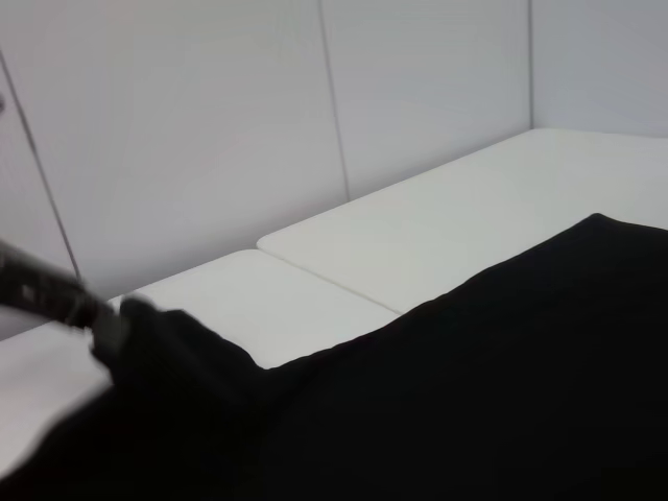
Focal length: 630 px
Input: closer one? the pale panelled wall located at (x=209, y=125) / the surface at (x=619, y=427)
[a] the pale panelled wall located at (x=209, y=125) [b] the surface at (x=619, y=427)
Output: b
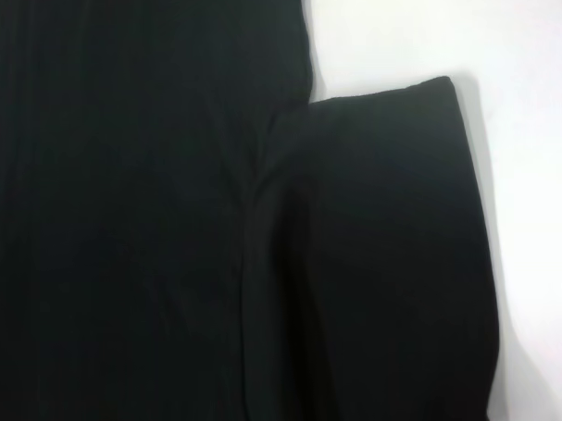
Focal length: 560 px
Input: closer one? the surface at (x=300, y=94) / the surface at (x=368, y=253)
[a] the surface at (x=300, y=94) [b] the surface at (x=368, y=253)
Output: b
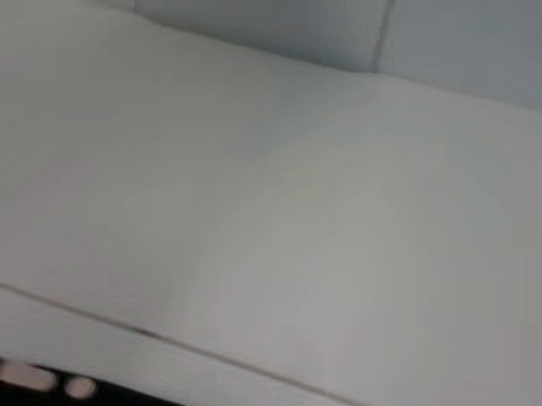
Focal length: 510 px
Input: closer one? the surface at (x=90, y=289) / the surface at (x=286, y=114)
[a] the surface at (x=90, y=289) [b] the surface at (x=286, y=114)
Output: a
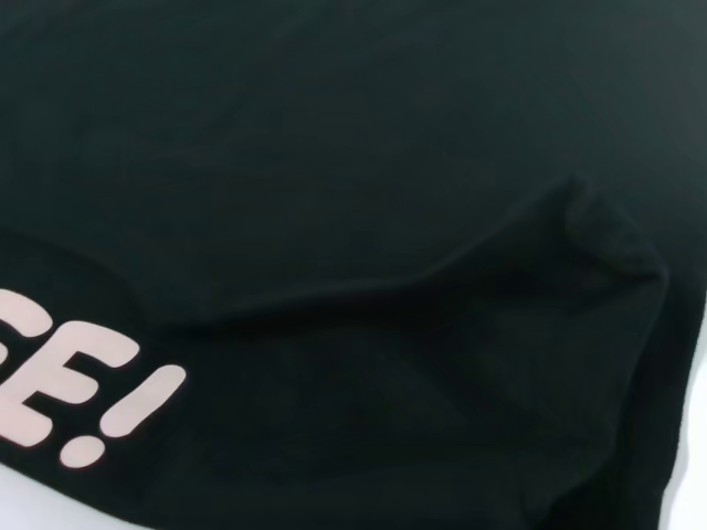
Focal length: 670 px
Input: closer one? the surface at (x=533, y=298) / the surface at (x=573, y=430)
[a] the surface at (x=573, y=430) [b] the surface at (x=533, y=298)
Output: a
